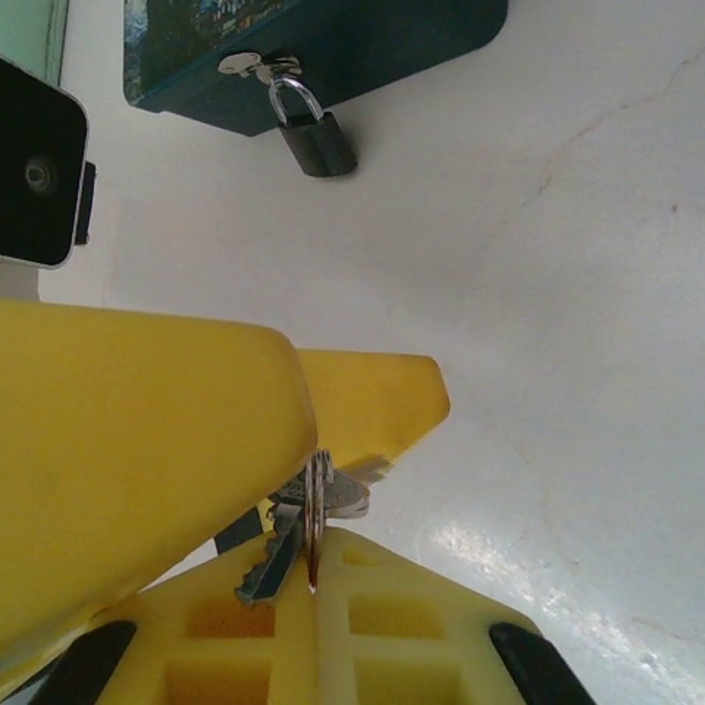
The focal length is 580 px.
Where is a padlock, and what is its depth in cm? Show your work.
Location: (315, 138)
Edges: (280, 74), (336, 176)
Apparent size = √((336 - 280)² + (176 - 74)²) = 116 px
Real size ≈ 5.2 cm
Distance from the camera = focal length · real size / apparent size = 580 · 5.2 / 116 = 26.0 cm
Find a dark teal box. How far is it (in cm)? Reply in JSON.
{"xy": [354, 47], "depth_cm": 22.7}
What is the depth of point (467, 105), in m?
0.230
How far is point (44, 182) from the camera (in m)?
0.141
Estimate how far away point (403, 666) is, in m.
0.059
